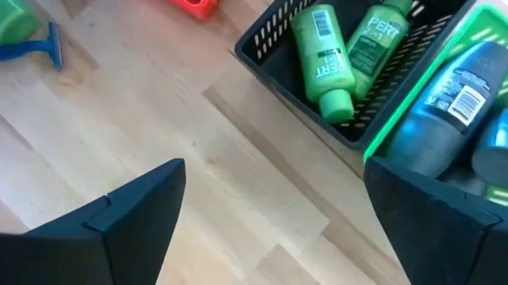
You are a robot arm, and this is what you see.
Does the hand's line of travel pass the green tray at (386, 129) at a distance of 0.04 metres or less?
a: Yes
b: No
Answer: b: No
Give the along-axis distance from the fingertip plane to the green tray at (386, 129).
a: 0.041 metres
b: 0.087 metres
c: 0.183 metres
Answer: b: 0.087 metres
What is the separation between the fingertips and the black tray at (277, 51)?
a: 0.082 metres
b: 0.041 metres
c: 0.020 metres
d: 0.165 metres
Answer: d: 0.165 metres
